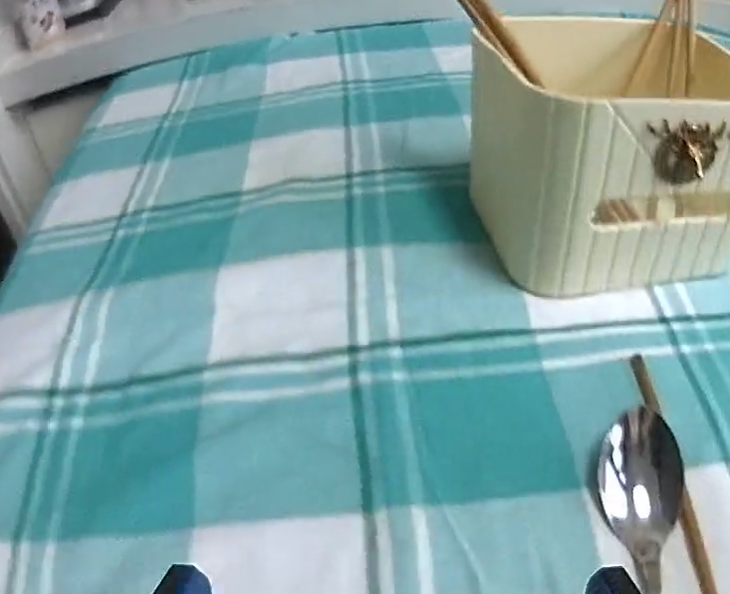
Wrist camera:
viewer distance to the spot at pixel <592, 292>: 0.338m
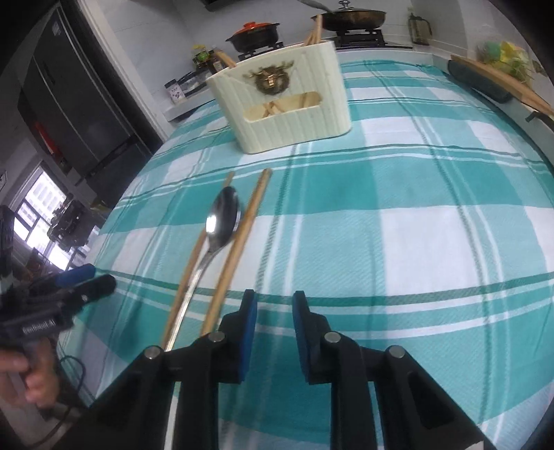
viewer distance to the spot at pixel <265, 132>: 0.249m
